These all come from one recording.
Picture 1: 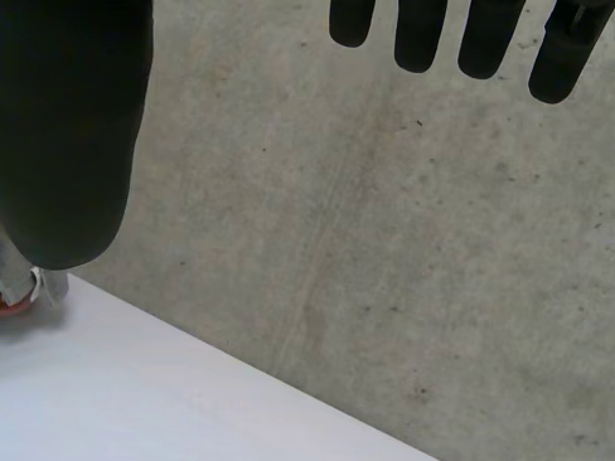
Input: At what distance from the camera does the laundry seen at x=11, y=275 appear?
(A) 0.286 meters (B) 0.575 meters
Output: (B) 0.575 meters
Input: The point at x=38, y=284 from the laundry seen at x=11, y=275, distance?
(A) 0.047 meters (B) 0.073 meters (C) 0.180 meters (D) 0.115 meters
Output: (A) 0.047 meters
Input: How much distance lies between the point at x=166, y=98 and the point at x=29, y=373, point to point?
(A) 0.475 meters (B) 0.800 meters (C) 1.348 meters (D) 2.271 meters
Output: (A) 0.475 meters
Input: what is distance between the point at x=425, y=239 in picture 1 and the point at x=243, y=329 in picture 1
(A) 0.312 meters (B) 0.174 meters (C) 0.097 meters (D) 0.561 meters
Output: (A) 0.312 meters
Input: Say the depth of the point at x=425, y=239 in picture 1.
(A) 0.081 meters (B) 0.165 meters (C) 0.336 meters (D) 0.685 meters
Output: (D) 0.685 meters
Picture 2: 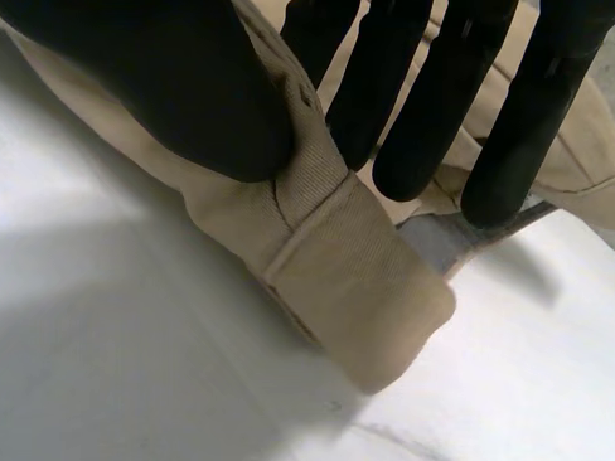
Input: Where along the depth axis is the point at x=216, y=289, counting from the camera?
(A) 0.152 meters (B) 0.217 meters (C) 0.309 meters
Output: (A) 0.152 meters
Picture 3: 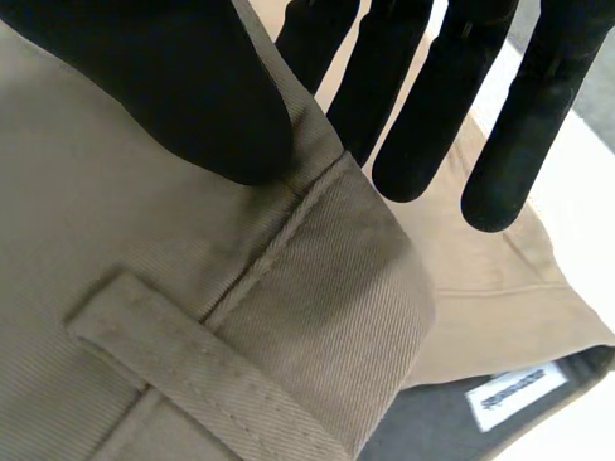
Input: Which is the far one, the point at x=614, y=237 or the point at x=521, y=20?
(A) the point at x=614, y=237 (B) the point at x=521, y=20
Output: (B) the point at x=521, y=20
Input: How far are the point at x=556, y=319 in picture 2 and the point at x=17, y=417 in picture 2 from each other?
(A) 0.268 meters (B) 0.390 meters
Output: (A) 0.268 meters
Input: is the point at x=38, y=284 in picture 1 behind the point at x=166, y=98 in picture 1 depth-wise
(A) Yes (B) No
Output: (B) No
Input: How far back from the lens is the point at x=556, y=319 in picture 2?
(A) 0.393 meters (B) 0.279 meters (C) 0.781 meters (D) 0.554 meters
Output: (B) 0.279 meters
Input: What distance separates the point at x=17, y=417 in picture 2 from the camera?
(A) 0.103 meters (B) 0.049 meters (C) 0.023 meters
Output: (A) 0.103 meters
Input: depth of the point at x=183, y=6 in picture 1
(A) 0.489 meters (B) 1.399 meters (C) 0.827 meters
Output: (C) 0.827 meters
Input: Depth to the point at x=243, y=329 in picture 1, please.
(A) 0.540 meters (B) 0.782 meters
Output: (B) 0.782 meters
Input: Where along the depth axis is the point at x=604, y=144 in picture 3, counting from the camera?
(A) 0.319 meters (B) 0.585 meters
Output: (B) 0.585 meters
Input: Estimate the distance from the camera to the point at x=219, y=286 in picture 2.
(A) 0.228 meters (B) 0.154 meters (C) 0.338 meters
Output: (B) 0.154 meters
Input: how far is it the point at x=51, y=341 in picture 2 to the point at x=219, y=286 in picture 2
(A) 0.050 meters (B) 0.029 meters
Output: (A) 0.050 meters
